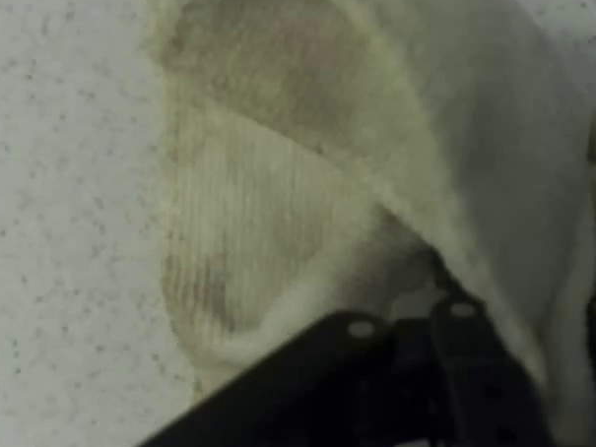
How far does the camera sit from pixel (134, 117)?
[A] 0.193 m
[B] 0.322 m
A
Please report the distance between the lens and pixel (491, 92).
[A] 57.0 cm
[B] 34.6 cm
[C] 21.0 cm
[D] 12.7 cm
D
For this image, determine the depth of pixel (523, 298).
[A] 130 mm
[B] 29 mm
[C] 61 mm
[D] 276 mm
A
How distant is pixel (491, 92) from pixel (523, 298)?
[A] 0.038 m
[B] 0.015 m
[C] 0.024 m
A
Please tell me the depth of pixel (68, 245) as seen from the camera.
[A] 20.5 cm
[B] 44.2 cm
A
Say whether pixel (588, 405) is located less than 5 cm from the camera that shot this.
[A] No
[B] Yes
A
